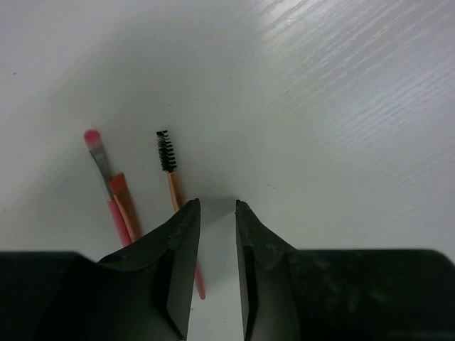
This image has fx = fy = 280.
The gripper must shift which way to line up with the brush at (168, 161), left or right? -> left
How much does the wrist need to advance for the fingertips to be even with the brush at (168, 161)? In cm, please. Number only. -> 1.4
